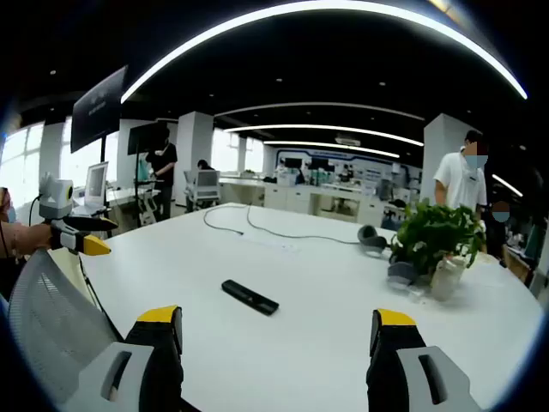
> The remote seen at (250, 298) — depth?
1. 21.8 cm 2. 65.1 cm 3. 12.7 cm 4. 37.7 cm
4
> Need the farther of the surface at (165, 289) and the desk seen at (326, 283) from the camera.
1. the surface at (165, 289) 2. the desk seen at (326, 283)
2
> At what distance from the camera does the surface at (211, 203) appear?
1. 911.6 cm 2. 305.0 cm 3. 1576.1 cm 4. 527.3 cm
2
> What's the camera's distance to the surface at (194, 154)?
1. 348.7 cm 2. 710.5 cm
1
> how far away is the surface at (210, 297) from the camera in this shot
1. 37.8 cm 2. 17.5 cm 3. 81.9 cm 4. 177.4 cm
1
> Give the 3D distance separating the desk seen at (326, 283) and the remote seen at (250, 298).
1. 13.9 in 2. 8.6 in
2
